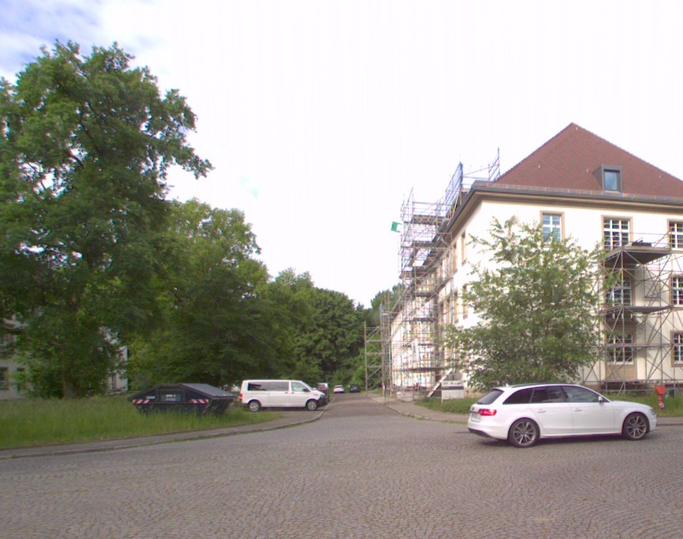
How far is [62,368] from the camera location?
39.8 meters

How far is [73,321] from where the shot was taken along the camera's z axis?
124 ft

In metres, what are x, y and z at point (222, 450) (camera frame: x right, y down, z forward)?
(-2.63, 4.12, 13.68)

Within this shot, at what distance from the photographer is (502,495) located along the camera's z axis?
22.4ft

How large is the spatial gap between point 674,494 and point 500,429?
5614 millimetres

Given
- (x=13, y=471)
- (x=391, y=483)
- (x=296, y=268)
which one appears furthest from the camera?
(x=296, y=268)

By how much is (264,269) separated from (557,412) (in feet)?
175

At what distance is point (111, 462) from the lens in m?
12.6

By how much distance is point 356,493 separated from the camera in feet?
24.4

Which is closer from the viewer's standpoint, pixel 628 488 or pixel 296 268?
pixel 628 488

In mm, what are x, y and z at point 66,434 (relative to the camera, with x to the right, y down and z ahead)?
(-8073, 5131, 19621)

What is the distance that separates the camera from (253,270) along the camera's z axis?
64516 mm

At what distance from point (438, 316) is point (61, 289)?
2502cm

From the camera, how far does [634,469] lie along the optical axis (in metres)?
7.71

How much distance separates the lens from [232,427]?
2243cm

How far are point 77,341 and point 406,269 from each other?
21.4m

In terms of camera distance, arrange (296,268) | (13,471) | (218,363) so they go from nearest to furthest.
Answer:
(13,471) < (218,363) < (296,268)

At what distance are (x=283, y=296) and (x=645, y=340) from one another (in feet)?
143

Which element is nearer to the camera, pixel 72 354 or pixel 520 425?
pixel 520 425

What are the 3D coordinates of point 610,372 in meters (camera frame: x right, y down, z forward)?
(15.62, 5.64, 30.02)

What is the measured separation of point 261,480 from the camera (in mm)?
9032

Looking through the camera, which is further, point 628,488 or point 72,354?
point 72,354

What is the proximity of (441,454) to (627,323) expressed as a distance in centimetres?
2473
